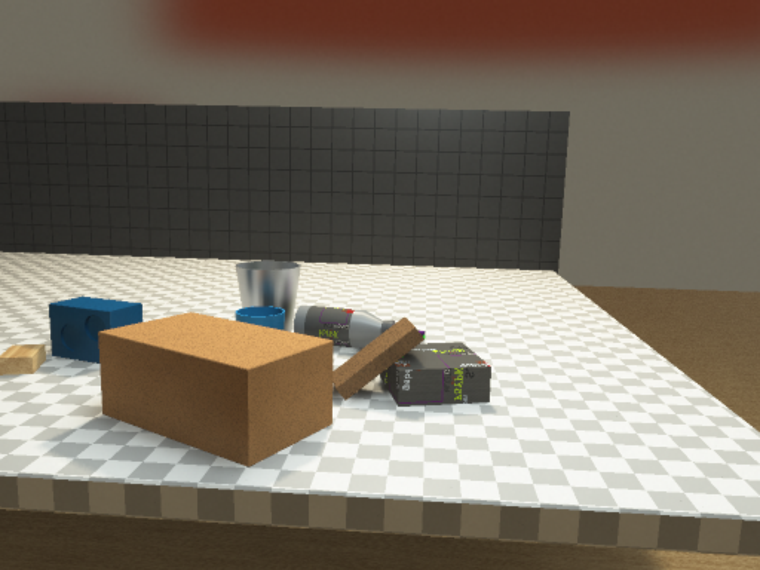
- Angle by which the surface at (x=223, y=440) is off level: 90 deg
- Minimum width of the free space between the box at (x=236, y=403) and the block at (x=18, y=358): 6.5 inches
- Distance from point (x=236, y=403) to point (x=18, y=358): 13.7 inches
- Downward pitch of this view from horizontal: 10 deg
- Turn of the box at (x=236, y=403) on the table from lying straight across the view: 33 deg
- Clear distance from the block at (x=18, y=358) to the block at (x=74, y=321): 0.6 inches
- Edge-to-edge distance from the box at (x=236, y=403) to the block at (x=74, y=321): 4.8 inches
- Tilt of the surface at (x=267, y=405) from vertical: 0 deg
